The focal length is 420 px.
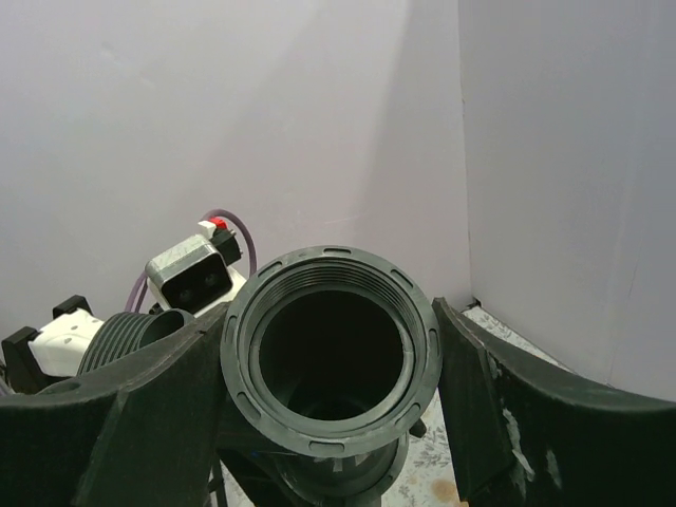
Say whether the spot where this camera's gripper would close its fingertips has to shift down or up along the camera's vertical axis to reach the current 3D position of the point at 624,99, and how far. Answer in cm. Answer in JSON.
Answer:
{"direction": "up", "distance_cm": 25.2}

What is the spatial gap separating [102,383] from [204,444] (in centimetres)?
4.5

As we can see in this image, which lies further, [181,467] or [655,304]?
[655,304]

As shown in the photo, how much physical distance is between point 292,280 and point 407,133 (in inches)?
32.12

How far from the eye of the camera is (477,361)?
0.098m

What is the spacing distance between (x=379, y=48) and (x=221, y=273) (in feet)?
2.318

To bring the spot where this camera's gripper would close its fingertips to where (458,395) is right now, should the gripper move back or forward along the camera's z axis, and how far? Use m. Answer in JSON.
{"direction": "back", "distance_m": 0.036}

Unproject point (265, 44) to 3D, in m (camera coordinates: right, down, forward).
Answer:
(-0.130, -0.380, 0.735)

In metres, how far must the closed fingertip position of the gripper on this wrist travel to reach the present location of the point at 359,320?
0.018

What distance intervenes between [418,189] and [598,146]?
1.235 feet

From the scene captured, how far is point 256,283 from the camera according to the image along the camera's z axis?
0.139 metres

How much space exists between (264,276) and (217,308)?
0.75 inches

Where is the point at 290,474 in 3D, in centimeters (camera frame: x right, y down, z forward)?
(-2.4, 11.0, 21.0)

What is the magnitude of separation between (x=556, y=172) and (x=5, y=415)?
33.52 inches

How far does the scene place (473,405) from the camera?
10.1cm

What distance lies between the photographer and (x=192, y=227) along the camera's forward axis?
0.808 m

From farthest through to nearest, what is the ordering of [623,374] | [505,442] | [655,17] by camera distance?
1. [623,374]
2. [655,17]
3. [505,442]

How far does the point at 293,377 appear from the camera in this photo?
0.178 m

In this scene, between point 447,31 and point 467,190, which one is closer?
point 447,31

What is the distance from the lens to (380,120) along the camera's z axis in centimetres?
86.4

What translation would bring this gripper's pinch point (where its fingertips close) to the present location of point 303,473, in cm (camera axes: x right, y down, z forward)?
(-1.6, 9.1, 6.1)

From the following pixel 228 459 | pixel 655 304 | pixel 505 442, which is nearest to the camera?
pixel 505 442

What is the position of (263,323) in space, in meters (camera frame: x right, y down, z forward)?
(-0.026, 0.023, 0.143)

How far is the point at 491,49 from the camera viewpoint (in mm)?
803

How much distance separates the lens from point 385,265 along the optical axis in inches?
5.76

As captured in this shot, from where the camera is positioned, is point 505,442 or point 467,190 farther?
point 467,190

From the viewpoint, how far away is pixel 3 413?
4.7 centimetres
